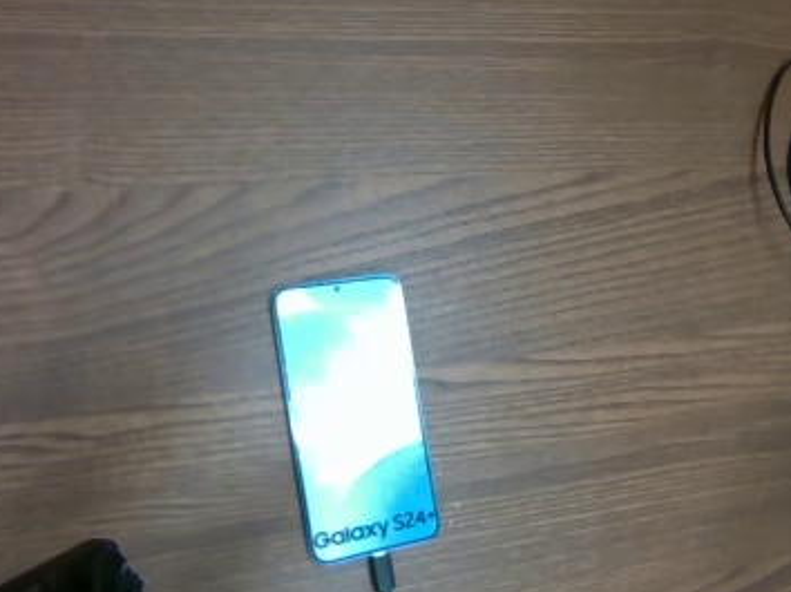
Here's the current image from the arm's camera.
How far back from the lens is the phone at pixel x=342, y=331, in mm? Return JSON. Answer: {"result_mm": 423}
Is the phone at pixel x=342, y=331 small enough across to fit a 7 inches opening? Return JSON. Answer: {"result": true}
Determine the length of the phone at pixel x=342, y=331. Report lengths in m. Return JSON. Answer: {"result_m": 0.156}
